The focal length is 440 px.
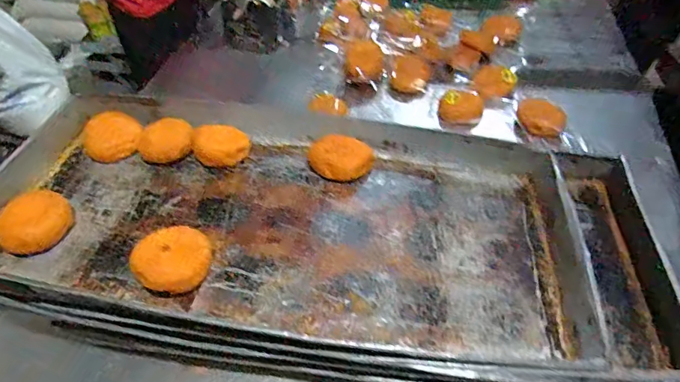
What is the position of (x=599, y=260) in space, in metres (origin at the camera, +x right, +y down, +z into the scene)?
(0.395, 0.106, 0.673)

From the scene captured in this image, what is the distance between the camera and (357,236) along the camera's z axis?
0.66m

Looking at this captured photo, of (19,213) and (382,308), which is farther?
(19,213)

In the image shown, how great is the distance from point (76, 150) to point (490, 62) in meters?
0.98

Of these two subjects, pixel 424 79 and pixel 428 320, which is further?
pixel 424 79

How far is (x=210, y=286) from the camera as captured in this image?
1.962 ft

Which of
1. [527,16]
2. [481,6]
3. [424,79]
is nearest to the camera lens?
[424,79]

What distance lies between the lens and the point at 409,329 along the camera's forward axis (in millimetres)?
568

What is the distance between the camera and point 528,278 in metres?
0.64

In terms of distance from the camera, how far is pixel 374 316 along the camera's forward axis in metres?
0.58

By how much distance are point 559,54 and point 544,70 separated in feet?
0.39

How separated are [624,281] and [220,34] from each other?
4.084 feet

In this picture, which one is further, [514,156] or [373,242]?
[514,156]

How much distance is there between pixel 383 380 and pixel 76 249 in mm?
482

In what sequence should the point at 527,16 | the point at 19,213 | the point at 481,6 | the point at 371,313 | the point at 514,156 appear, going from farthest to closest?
1. the point at 481,6
2. the point at 527,16
3. the point at 514,156
4. the point at 19,213
5. the point at 371,313

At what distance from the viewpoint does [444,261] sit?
652mm

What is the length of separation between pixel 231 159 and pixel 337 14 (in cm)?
79.1

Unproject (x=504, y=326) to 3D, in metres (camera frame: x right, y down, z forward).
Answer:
(0.217, 0.180, 0.583)

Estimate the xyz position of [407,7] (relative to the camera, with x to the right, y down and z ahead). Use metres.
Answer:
(0.212, -0.573, 1.382)

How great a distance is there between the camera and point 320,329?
0.56 meters

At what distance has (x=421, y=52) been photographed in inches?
45.39

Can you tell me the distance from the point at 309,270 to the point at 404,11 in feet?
3.34

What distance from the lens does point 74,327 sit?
61.3 centimetres
